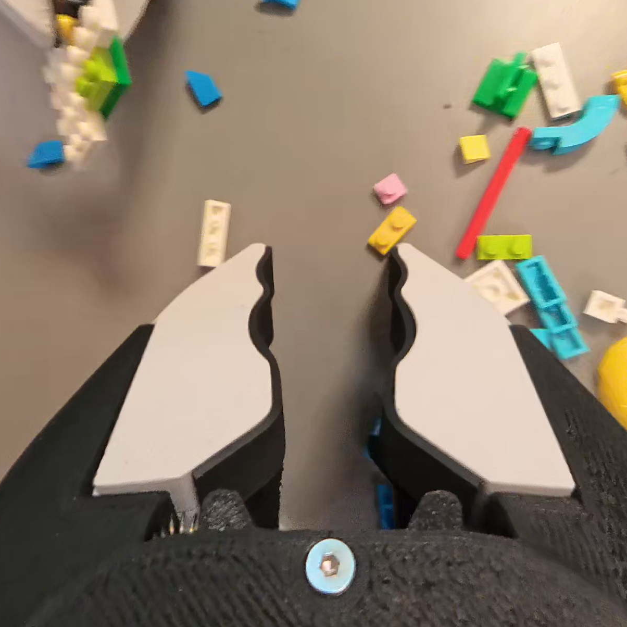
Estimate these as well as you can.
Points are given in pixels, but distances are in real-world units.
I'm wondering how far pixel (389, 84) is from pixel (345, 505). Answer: 15.0cm.
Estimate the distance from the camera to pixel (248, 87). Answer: 15.4cm.
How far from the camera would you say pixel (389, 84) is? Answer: 14.2cm.
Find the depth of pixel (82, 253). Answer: 17.4cm.
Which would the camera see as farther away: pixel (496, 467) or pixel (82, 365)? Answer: Pixel (82, 365).
